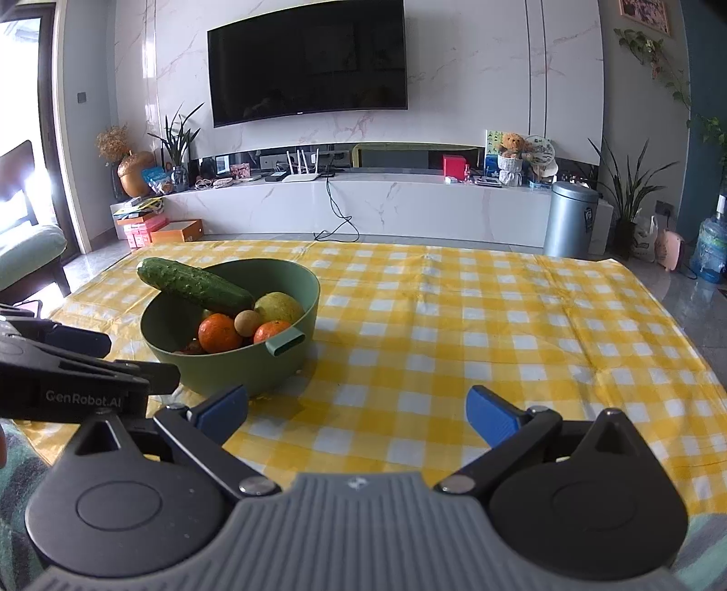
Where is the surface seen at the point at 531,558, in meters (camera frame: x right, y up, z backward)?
(0.025, -0.036, -0.034)

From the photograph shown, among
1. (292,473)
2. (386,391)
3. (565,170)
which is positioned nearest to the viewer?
(292,473)

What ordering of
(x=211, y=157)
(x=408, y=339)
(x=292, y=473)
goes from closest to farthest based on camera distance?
(x=292, y=473) < (x=408, y=339) < (x=211, y=157)

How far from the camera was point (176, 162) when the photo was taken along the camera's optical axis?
1966mm

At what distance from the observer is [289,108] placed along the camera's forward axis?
5.655 ft

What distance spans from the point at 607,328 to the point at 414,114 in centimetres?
172.0

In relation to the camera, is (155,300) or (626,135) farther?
(626,135)

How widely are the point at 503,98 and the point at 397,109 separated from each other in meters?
0.620

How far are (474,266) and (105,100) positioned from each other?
3.108 meters

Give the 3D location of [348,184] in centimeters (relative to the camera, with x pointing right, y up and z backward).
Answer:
(-5.2, 65.2, -174.6)

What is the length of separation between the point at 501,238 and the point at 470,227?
18.5 centimetres

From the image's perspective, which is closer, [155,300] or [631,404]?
[631,404]

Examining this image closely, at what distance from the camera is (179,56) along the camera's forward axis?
5.410ft

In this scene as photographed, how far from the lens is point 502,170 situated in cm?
167.0

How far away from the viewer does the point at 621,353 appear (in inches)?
13.30

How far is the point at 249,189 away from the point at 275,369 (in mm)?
1825

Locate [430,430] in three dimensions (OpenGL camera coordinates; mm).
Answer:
(64, -109, -283)

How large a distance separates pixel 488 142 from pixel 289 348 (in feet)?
6.160

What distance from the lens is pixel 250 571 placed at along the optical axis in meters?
0.033

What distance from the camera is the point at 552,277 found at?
1.706 feet

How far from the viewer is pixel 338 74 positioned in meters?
1.563

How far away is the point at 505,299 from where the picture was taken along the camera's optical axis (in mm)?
465
